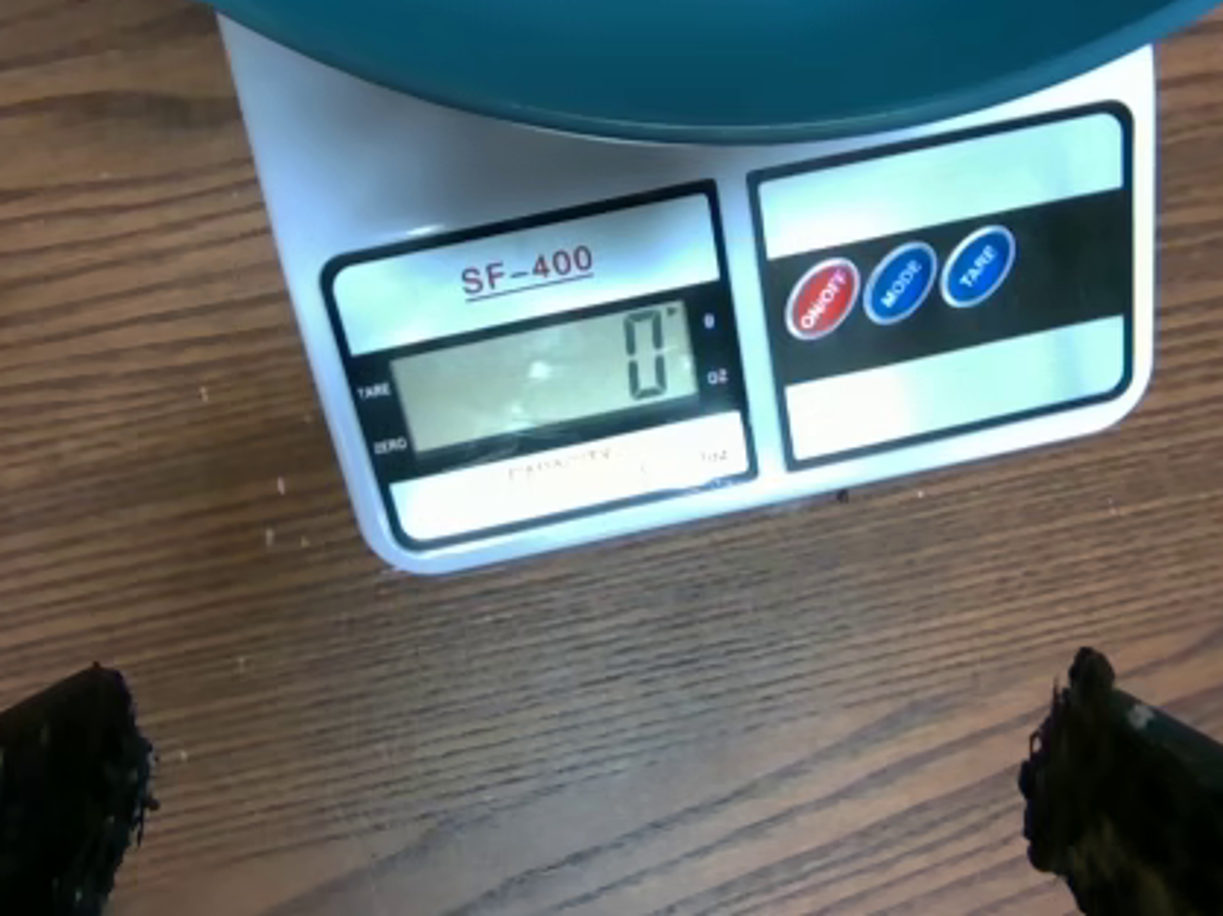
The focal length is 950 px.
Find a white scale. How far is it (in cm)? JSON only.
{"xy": [648, 335], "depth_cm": 16.8}
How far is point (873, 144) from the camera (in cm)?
16.1
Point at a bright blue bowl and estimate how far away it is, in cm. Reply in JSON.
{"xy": [718, 4], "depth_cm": 12.2}
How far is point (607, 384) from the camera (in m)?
0.170
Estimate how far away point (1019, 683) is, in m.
0.208
